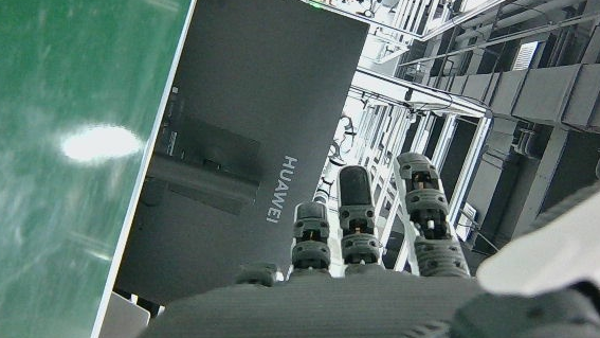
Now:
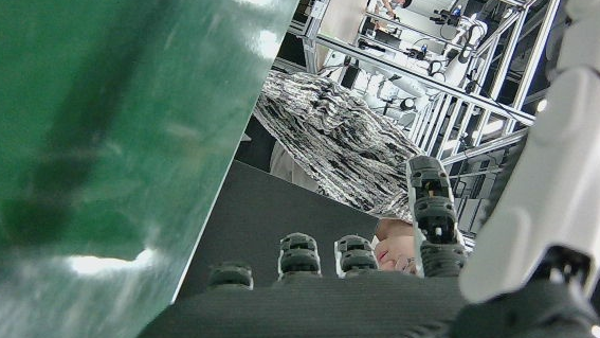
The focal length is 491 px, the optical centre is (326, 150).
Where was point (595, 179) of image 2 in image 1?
moved
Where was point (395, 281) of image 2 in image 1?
on the gripper
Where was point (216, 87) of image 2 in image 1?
out of view
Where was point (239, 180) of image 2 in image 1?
out of view
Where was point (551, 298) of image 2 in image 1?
on the gripper
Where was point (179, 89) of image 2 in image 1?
out of view
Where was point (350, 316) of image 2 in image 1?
on the gripper
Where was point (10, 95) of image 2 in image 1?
out of view
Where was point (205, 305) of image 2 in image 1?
on the gripper
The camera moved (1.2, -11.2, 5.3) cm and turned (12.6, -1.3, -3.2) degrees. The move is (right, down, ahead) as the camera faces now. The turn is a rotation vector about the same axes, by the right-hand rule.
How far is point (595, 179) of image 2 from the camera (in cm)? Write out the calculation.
Same point in image 1: it moved, so can't triangulate
Depth by eye ≈ 7.0 cm
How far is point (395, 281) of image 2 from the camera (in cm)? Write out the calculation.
Same point in image 1: it moves with the camera, so can't triangulate
Depth by eye ≈ 10.0 cm
